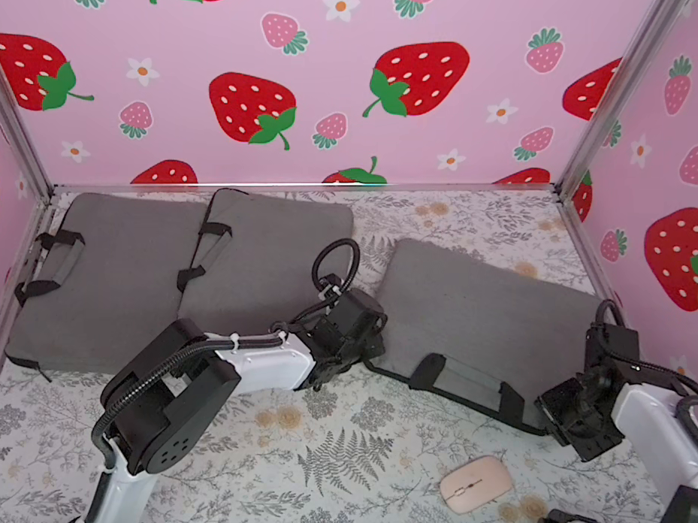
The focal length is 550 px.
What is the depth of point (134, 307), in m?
0.991
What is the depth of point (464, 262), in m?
1.084
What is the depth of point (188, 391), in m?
0.526
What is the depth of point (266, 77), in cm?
105.8
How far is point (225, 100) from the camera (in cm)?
111.1
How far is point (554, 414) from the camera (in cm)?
78.5
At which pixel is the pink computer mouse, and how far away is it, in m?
(467, 487), 0.813 m
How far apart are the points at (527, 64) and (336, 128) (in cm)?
38.2
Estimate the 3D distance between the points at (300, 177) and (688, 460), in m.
0.910
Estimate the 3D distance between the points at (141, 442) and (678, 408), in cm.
53.5
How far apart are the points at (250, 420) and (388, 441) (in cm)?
22.5
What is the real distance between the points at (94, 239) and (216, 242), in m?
0.246
